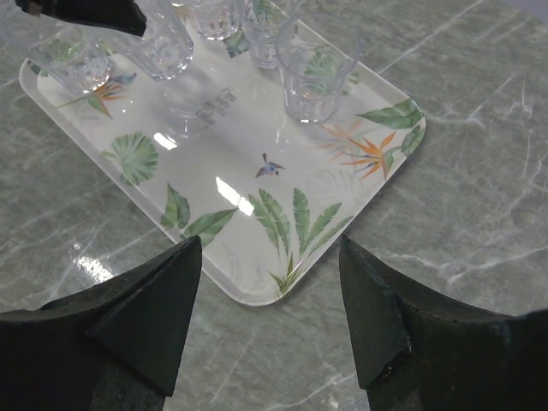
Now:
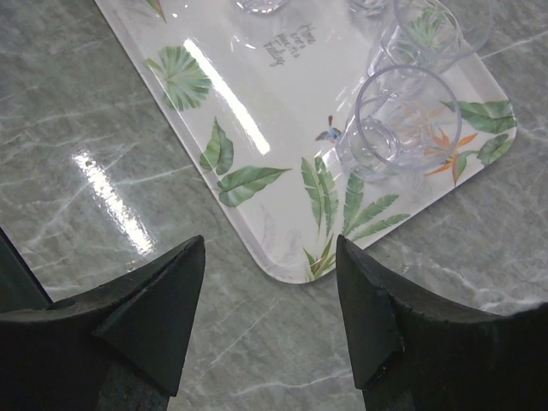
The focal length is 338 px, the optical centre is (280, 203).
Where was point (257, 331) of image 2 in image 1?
[246, 360]
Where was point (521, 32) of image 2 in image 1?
[407, 44]
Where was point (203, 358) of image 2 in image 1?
[202, 399]
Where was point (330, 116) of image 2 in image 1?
[264, 154]
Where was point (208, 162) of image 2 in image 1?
[169, 220]
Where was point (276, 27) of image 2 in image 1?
[202, 97]
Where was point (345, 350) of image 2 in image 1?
[333, 356]
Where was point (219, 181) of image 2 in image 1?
[182, 234]
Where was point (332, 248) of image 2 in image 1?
[294, 265]
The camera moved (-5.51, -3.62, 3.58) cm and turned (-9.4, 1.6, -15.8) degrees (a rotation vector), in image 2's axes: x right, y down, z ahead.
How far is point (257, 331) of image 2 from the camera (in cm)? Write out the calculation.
In image 1: (246, 360)
Lens distortion: small
Without the rotation = (246, 360) rotated by (9.4, -1.6, 15.8) degrees = (207, 283)
Parallax in x = 207 - 257 = -50 px
Pixels from centre = 207 - 280 = -73 px
Depth = (focal length · move right - pixels from centre · move ahead) / parallax = (338 · (-5.51) - (-73) · 3.58) / (-50) = (-1862.38 - (-261.34)) / (-50) = -1601.04 / (-50) = 32.0 cm
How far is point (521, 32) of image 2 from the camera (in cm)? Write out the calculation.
In image 1: (407, 44)
Lens distortion: small
Without the rotation = (407, 44) rotated by (9.4, -1.6, 15.8) degrees = (456, 18)
Parallax in x = 456 - 521 = -65 px
Pixels from centre = 456 - 280 = 176 px
Depth = (focal length · move right - pixels from centre · move ahead) / parallax = (338 · (-5.51) - 176 · 3.58) / (-65) = (-1862.38 - 630.08) / (-65) = -2492.46 / (-65) = 38.3 cm
